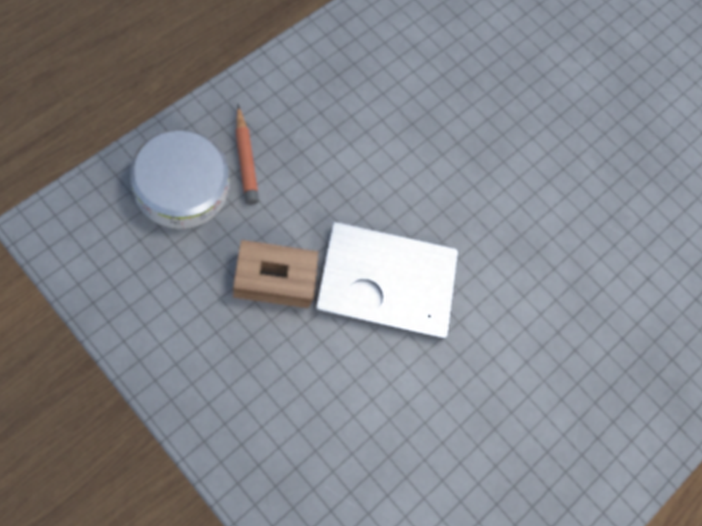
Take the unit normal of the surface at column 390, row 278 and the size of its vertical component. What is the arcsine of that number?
roughly 90°
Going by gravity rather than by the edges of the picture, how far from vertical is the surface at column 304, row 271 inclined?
roughly 90°
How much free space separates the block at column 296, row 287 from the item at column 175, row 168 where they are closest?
roughly 0.04m
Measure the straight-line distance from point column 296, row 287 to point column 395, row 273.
roughly 0.09m
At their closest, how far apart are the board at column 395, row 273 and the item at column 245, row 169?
roughly 0.07m
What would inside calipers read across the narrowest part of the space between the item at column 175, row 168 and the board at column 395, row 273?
roughly 0.10m
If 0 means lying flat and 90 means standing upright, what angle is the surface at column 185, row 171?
roughly 0°
